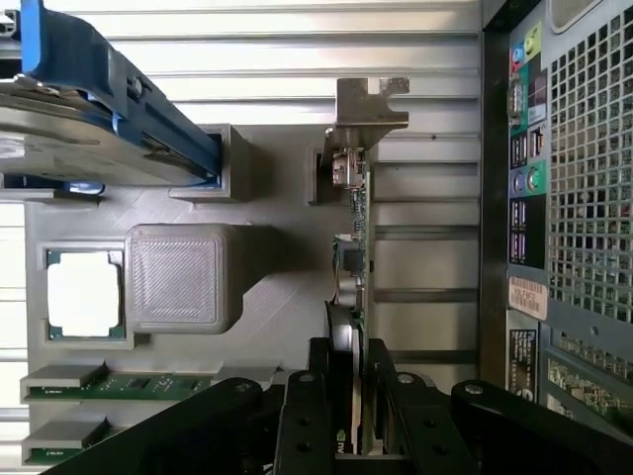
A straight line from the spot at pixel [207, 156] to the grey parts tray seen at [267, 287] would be 92 mm long.
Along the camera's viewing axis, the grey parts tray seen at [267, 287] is 242 mm out.
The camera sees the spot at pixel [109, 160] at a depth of 161 mm.
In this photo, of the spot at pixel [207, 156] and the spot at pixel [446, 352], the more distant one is the spot at pixel [446, 352].
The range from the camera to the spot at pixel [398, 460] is 77 mm.
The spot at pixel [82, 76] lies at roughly 88 mm from the camera.
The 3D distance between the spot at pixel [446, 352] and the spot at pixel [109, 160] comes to 217 mm.
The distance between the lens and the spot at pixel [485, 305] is 229 mm.
